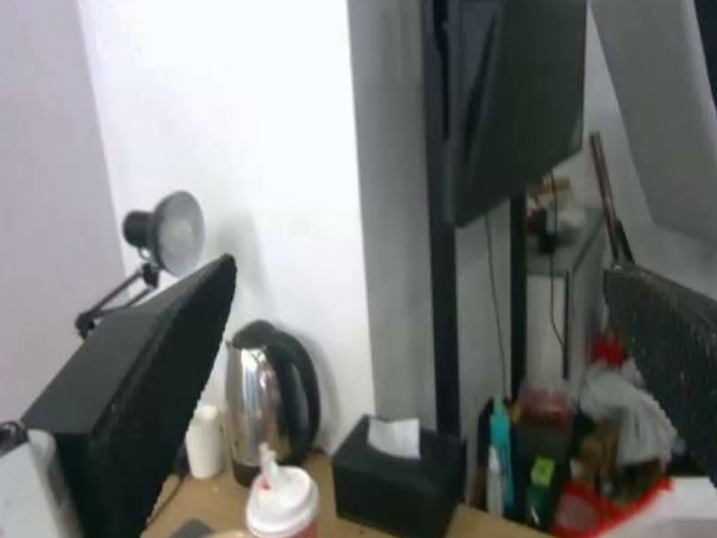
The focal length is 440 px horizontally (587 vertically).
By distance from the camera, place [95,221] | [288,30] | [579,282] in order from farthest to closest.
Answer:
1. [579,282]
2. [95,221]
3. [288,30]

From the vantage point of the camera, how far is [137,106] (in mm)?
1106

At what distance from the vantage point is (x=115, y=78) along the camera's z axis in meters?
1.135

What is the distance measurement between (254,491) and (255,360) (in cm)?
32.0

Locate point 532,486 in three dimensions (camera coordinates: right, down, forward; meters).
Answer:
(0.443, 0.415, 1.086)

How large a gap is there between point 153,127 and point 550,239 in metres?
1.576

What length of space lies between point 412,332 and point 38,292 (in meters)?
0.973

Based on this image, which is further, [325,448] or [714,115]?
[714,115]

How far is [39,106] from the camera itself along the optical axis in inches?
44.30

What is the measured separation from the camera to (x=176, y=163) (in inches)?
41.83

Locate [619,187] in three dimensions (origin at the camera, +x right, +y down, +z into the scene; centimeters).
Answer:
(159.1, -37.0, 257.4)

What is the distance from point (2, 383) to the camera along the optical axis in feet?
3.773

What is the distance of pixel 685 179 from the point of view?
53.88 inches

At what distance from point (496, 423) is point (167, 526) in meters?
0.708

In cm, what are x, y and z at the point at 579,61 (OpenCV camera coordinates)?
(65.4, -46.0, 125.5)

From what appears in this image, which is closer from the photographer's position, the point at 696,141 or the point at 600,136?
the point at 696,141

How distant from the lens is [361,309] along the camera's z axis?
82.8 cm

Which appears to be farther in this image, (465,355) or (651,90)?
(651,90)

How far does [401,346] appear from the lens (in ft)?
2.972

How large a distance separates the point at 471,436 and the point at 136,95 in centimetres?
104.9

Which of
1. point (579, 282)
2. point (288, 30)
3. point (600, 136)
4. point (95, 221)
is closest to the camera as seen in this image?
point (288, 30)

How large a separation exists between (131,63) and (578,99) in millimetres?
1213

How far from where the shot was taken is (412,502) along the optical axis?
71.4 centimetres
